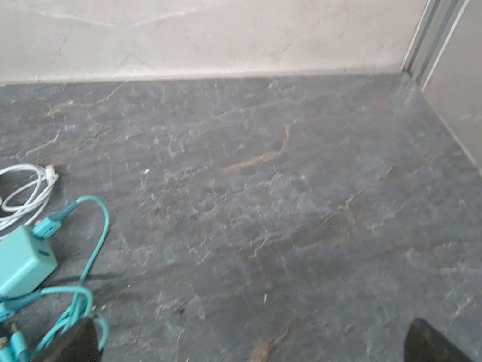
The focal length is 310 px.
To slide the blue USB block at (18, 263) away from the centre of the photo, which side of it should you push on, right or left?

right

Which side edge of the frame is the blue USB block at (18, 263) closest to: left or right?

left

